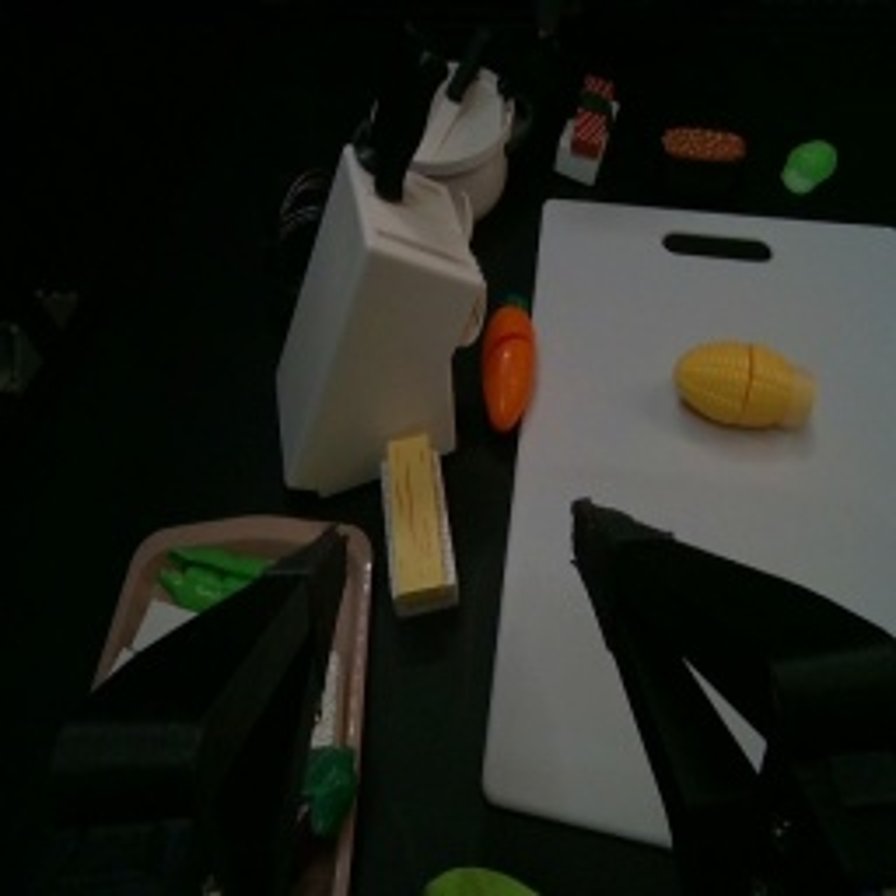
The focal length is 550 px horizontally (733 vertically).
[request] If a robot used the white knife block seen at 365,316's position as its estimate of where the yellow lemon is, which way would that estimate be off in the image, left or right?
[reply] Left.
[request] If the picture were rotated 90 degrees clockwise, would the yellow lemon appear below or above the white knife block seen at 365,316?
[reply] Below.
